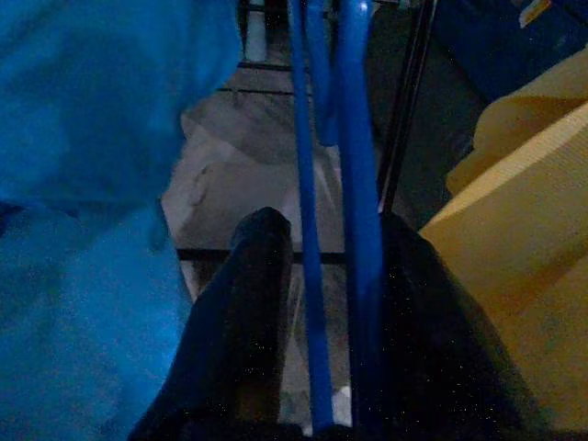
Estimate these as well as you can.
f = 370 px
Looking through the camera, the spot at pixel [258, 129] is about 1.036 metres away.
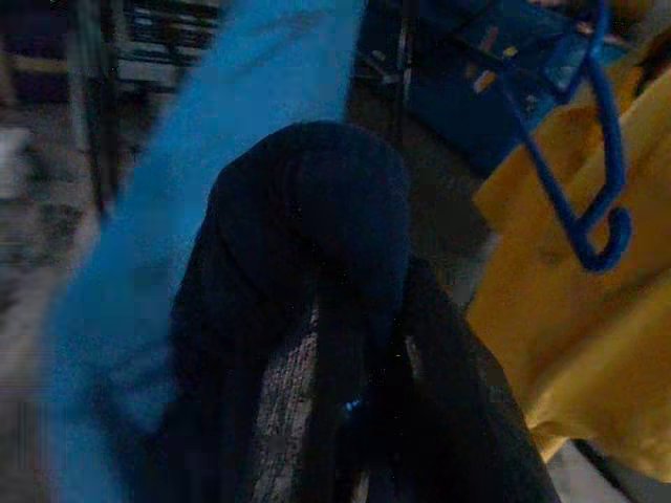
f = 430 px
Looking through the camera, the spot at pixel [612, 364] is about 0.344 metres away.
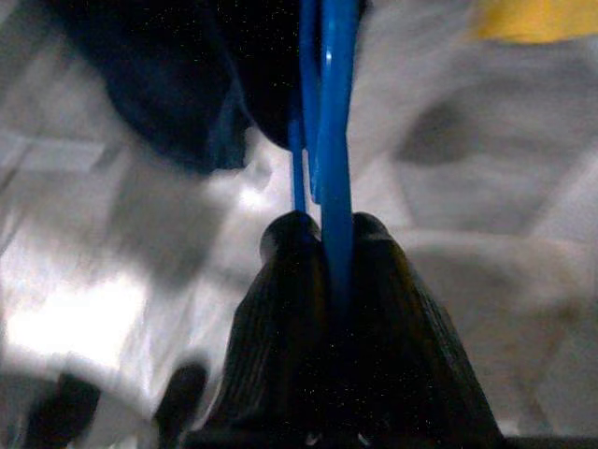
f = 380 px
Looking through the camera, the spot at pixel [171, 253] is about 0.753 metres away.
